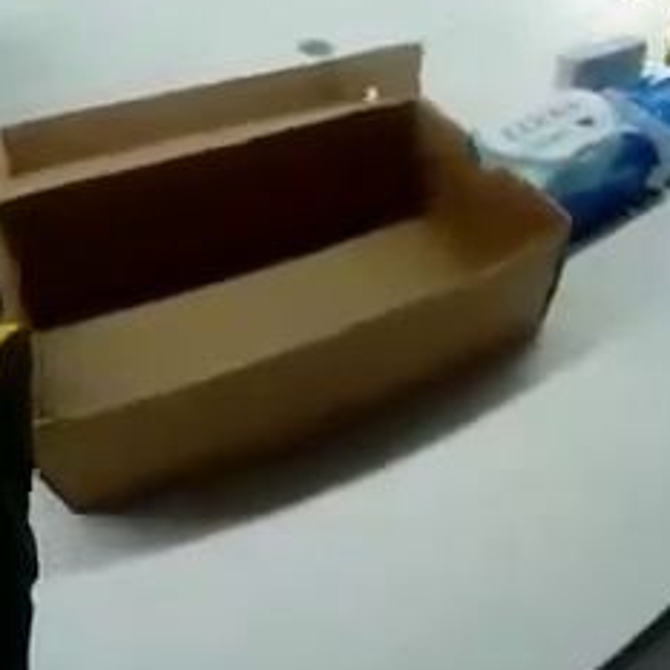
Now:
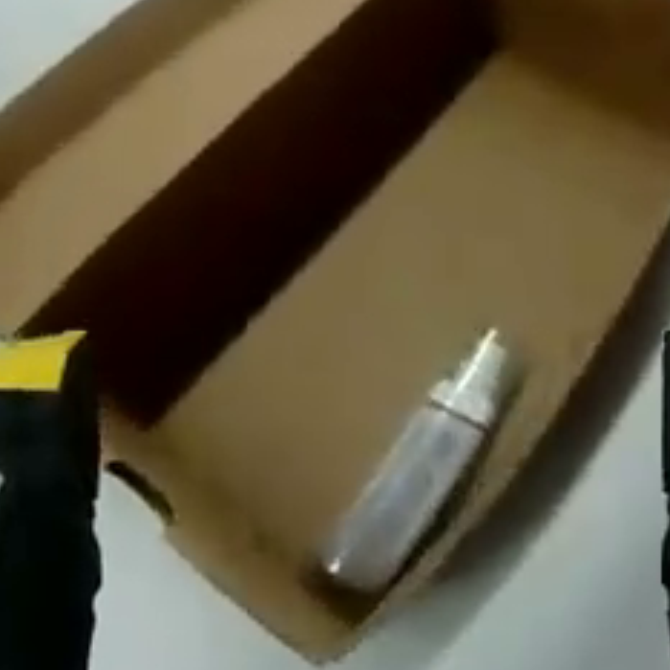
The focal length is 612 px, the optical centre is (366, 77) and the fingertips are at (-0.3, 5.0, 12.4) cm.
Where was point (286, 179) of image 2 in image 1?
[209, 219]
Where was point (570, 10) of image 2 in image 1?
[464, 187]
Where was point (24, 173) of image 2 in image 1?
[56, 163]
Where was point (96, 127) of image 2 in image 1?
[119, 154]
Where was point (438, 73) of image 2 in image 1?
[364, 209]
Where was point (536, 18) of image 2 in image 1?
[444, 192]
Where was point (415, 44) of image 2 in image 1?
[341, 176]
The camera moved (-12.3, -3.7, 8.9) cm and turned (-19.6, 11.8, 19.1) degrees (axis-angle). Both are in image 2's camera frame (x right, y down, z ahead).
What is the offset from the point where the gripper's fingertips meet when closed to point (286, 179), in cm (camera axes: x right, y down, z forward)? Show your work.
In image 1: (209, 219)
Lens distortion: small
Without the rotation = (209, 219) rotated by (19.6, -11.8, -19.1) degrees = (98, 79)
Shift in x = 98 - 286 = -188 px
Pixels from centre = 98 - 366 = -268 px
Depth = (focal length * move right - pixels from centre * move ahead) / shift = (612 * (-12.3) - (-268) * 8.9) / (-188) = (-7527.6 - (-2385.2)) / (-188) = -5142.4 / (-188) = 27.4 cm
Right of the camera = (x - centre x) * depth / focal length = (286 - 366) * 27.4 / 612 = -3.6 cm
Down from the camera = (y - centre y) * depth / focal length = (179 - 77) * 27.4 / 612 = 4.6 cm
From the fingertips = (right, down, depth) - fingertips = (-3.6, 4.6, 27.4) - (-0.3, 5.0, 12.4) = (-3.3, -0.4, 15.0) cm
Between the fingers? no
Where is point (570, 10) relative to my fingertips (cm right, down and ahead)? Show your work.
In image 1: (464, 187)
Lens distortion: small
Without the rotation = (464, 187) rotated by (19.6, -11.8, -19.1) degrees = (334, -38)
Shift in x = 334 - 570 = -236 px
Pixels from centre = 334 - 366 = -32 px
Depth = (focal length * move right - pixels from centre * move ahead) / shift = (612 * (-12.3) - (-32) * 8.9) / (-236) = (-7527.6 - (-284.8)) / (-236) = -7242.8 / (-236) = 30.7 cm
Right of the camera ≈ 10.7 cm
Down from the camera ≈ -3.5 cm
From the fingertips = (right, down, depth) - fingertips = (10.7, -3.5, 30.7) - (-0.3, 5.0, 12.4) = (11.0, -8.5, 18.3) cm
Between the fingers? no
